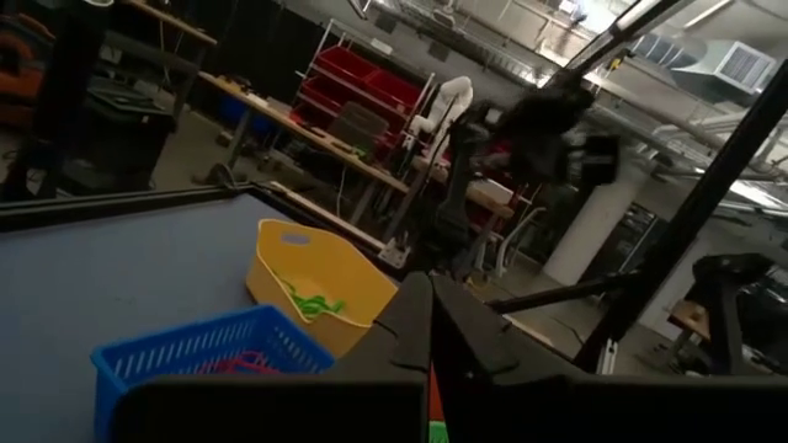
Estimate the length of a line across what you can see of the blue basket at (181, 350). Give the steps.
Actual size: about 15.0 cm
Opposite edges: (96, 396), (300, 330)
Size in pixels = sqrt((300 - 96)^2 + (396 - 330)^2) = 214 px
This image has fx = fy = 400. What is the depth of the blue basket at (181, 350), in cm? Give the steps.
Distance from the camera = focal length * actual size / size in pixels = 400 * 15.0 / 214 = 28.0 cm
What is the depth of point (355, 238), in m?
0.84
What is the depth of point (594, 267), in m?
4.73
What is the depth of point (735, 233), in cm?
450.3
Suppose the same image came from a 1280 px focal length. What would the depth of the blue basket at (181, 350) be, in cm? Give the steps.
Distance from the camera = focal length * actual size / size in pixels = 1280 * 15.0 / 214 = 89.7 cm
